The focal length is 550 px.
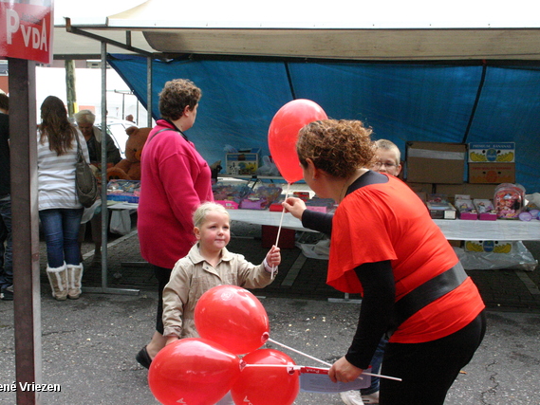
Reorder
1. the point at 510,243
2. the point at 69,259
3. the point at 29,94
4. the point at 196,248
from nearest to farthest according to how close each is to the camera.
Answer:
the point at 29,94 < the point at 196,248 < the point at 69,259 < the point at 510,243

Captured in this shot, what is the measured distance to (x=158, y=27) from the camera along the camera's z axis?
4.37m

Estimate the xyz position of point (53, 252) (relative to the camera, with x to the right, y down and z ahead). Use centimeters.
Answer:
(-194, 45, 496)

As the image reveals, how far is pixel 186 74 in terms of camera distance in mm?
6751

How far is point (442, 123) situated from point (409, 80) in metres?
0.79

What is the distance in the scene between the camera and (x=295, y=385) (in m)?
1.95

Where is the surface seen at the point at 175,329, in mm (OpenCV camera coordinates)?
(-433, 580, 2514)

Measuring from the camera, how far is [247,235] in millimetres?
8158

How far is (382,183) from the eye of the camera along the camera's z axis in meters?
1.84

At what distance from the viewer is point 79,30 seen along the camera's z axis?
185 inches

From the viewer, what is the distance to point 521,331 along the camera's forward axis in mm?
4503

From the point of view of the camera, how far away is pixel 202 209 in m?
2.71

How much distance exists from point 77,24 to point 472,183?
4287 millimetres

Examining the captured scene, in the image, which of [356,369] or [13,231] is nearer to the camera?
[356,369]

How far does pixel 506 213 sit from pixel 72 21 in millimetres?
4179

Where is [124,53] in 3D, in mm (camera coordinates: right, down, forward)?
(-1712, -1756, 6504)

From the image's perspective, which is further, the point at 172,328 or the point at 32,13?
the point at 172,328

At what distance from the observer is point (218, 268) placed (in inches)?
107

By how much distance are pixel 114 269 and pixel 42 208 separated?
156cm

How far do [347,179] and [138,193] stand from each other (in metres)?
4.15

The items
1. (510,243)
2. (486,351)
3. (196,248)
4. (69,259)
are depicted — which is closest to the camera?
(196,248)

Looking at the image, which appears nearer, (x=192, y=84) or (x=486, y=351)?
(x=192, y=84)

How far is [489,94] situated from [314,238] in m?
2.91
